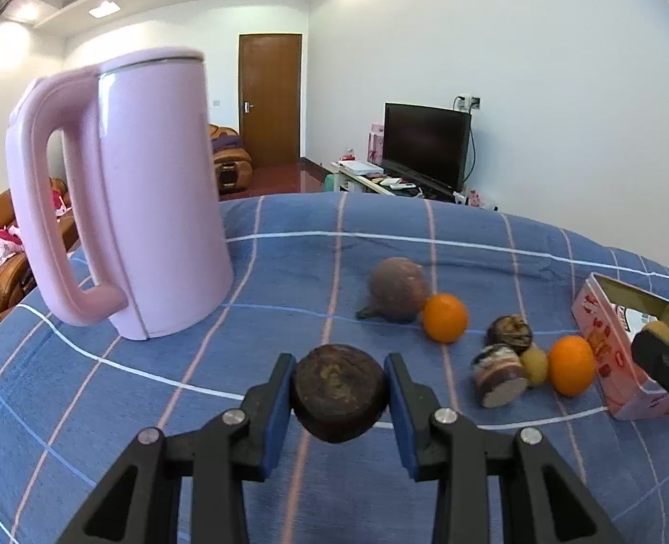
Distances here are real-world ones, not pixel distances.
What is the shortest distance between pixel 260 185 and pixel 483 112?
102.90 inches

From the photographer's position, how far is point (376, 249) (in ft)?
0.896

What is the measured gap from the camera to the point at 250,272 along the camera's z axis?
28.5cm

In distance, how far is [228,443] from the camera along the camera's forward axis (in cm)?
6.3

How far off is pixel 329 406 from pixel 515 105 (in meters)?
1.599

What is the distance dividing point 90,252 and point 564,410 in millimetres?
363

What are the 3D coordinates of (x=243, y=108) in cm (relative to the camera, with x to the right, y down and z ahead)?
(-126.6, -230.1, 348.8)

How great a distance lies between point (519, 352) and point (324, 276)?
18.3 cm

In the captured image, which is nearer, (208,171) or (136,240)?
(136,240)

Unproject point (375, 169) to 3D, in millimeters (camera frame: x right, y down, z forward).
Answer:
(293, -753, 2022)

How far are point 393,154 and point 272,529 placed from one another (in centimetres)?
208.9

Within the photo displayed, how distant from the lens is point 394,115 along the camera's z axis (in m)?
1.756

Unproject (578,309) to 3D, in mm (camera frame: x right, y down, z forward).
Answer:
(258, 35, 227)

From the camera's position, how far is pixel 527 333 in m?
0.191

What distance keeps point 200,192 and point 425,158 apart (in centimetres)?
167.4

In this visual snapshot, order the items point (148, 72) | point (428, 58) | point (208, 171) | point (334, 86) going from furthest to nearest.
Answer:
1. point (334, 86)
2. point (428, 58)
3. point (208, 171)
4. point (148, 72)

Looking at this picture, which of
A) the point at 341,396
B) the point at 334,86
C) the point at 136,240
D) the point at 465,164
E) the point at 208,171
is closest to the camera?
the point at 341,396

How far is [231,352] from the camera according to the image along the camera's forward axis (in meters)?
0.195

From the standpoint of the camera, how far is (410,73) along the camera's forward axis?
67.27 inches

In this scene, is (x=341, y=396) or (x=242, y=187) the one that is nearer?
(x=341, y=396)

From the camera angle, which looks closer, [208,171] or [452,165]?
[208,171]

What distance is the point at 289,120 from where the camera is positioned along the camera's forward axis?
3835mm

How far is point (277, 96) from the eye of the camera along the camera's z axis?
3580 mm
